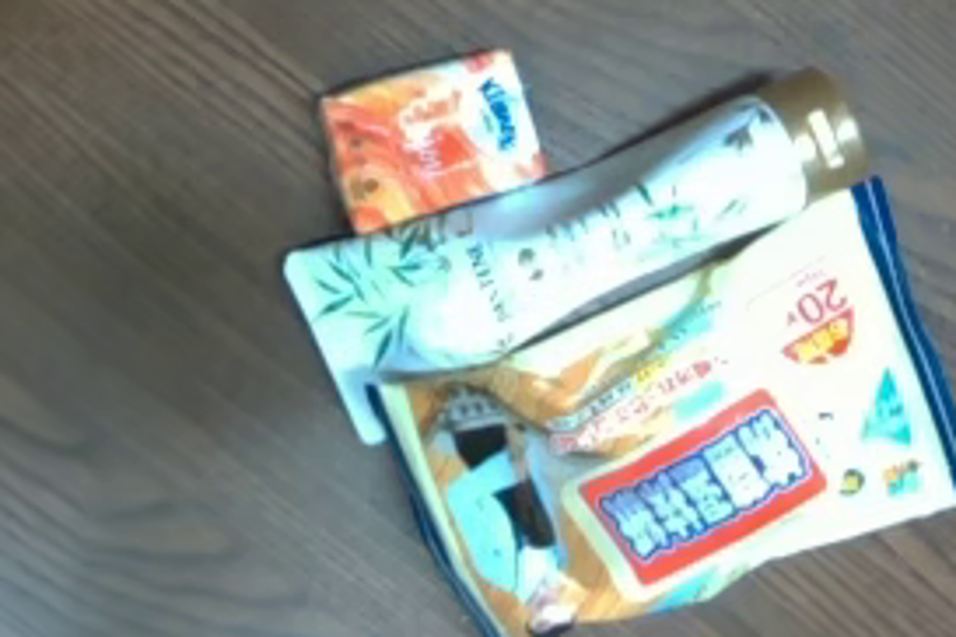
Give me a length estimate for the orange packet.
~73 mm
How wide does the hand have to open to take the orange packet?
~50 mm
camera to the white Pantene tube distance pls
~411 mm
